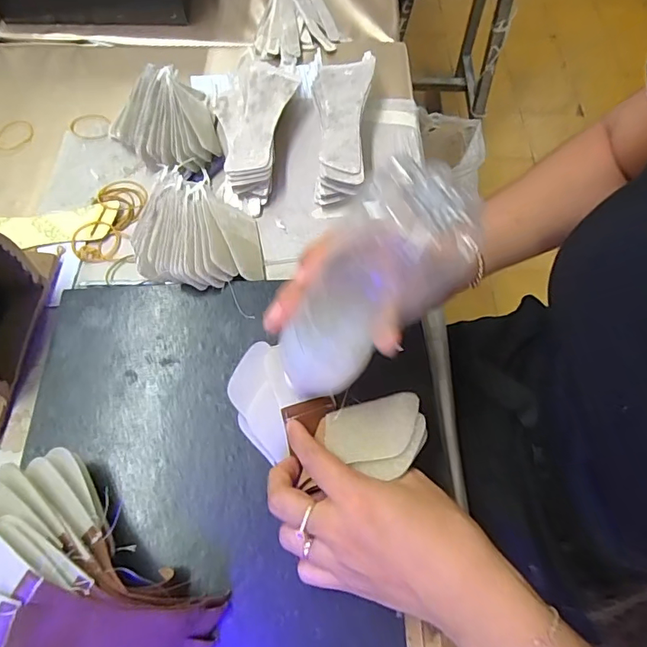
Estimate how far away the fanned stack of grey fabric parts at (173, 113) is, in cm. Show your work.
Opposite edges: (135, 86), (221, 157)
True size ≈ 11.7 cm
Size in pixels = √((221 − 135)² + (157 − 86)²) = 112 px
Focal length ≈ 480 px
Depth = focal length × true size ÷ size in pixels = 480 × 11.7 ÷ 112 = 50.1 cm
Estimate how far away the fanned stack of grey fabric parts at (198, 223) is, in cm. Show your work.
Opposite edges: (131, 238), (260, 238)
True size ≈ 11.7 cm
Size in pixels = 260 − 131 = 129 px
Depth = focal length × true size ÷ size in pixels = 480 × 11.7 ÷ 129 = 43.5 cm
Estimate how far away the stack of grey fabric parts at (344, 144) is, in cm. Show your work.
Opposite edges: (345, 63), (330, 208)
True size ≈ 15.1 cm
Size in pixels = √((345 − 330)² + (208 − 63)²) = 146 px
Depth = focal length × true size ÷ size in pixels = 480 × 15.1 ÷ 146 = 49.6 cm
